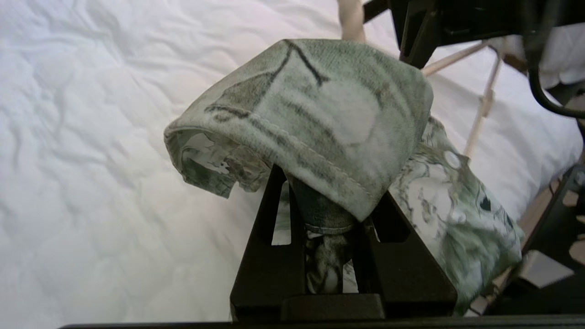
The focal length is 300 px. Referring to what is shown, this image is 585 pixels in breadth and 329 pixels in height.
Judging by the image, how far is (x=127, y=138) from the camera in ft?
1.41

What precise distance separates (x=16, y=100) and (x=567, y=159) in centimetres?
90.8

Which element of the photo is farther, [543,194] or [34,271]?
[543,194]

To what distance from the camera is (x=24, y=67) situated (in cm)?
45.4

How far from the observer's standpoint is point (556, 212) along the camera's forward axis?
18.52 inches

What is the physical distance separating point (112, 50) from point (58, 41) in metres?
0.09

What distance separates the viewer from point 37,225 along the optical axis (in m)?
0.38

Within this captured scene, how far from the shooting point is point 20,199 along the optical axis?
1.283 feet

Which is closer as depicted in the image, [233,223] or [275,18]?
[233,223]

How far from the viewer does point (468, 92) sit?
48.3 cm

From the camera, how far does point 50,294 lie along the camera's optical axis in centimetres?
34.3

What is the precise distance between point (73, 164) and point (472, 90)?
2.045 feet

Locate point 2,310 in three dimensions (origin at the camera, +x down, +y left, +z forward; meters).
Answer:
(0.163, 0.337, 0.341)

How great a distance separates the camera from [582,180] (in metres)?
0.49

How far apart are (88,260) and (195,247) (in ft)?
0.42

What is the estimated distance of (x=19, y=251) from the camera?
36.5 centimetres

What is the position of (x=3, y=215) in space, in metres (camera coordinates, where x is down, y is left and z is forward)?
(0.060, 0.377, 0.381)

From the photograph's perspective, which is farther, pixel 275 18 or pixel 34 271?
pixel 275 18

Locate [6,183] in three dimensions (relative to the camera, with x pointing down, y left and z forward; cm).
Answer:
(1.9, 39.0, 39.8)

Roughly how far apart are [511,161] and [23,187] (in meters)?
0.72

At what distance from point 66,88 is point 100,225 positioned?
9.09 inches
